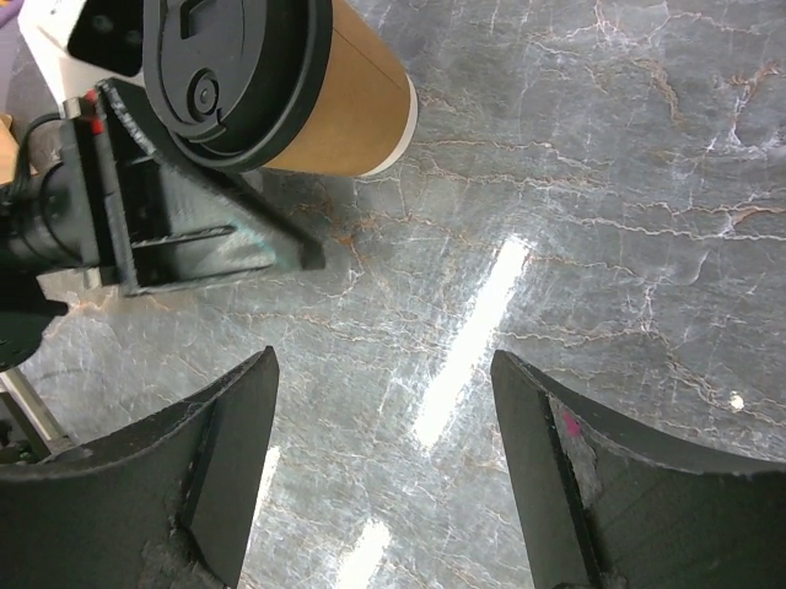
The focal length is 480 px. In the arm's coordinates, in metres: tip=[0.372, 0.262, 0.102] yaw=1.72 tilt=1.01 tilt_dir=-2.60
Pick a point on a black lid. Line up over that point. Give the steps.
Black lid: at (233, 66)
Going straight down, the gripper lands at: (484, 344)
Gap right in the image ≈ -0.044 m
Gap up in the image ≈ 0.097 m
Image right, in the arm's axes = (cos(yaw), sin(yaw)) = (cos(1.72), sin(1.72)) = (-0.149, 0.989)
Image up, in the arm's axes = (-sin(yaw), cos(yaw)) = (-0.989, -0.149)
Move = gap right × image right + gap up × image up = -0.044 × (-0.149, 0.989) + 0.097 × (-0.989, -0.149) = (-0.089, -0.058) m
Goal = tip + move = (0.372, 0.262) + (-0.089, -0.058) = (0.283, 0.204) m
Distance to move = √((-0.089)² + (-0.058)²) = 0.106 m
Already lined up (within 0.02 m)? 0.106 ≥ 0.02, so no
